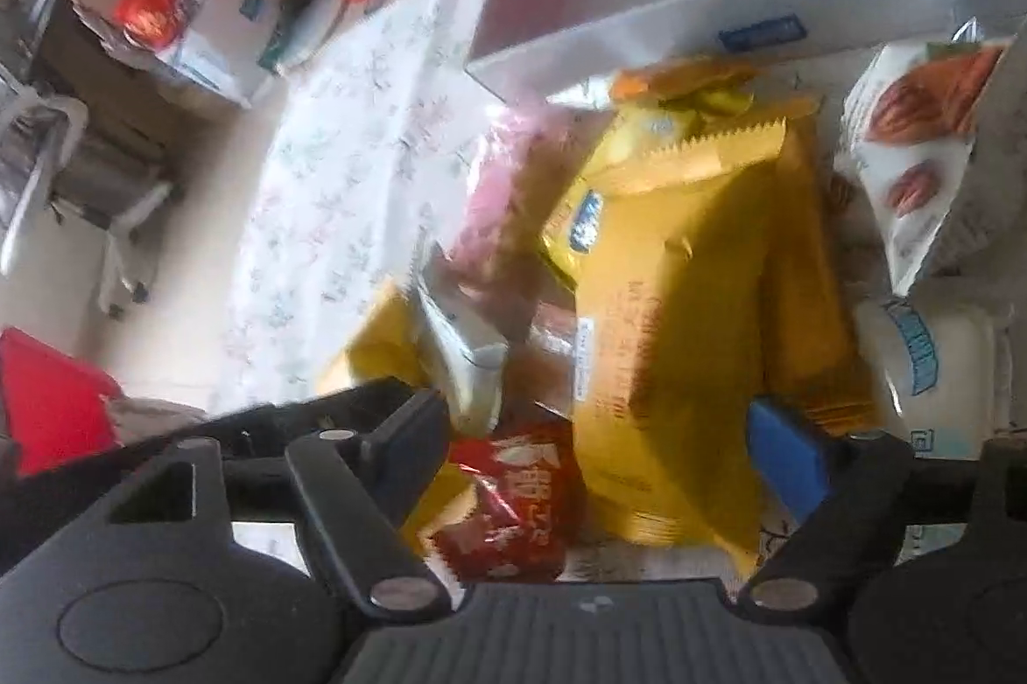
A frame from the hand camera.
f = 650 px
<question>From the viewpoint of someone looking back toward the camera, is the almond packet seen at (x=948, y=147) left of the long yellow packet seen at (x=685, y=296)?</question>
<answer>yes</answer>
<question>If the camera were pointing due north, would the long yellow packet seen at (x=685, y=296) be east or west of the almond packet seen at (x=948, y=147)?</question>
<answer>west</answer>
